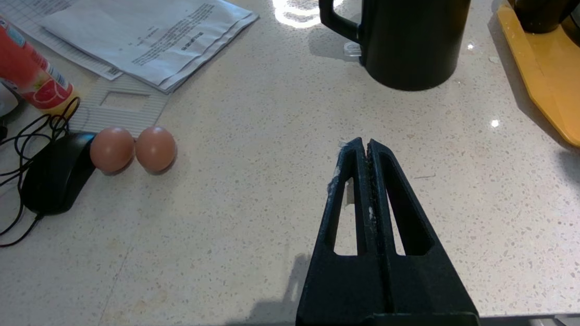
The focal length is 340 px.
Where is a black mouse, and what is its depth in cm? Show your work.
Position in the image: (61, 168)
Edge pixels: (33, 211), (82, 132)
Size in pixels = sqrt((82 - 33)^2 + (211 - 132)^2) = 93 px
Physical size: about 10.5 cm
Depth = focal length * physical size / size in pixels = 340 * 10.5 / 93 = 38.4 cm
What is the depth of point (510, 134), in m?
0.41
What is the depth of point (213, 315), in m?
0.32
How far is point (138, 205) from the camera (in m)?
0.39
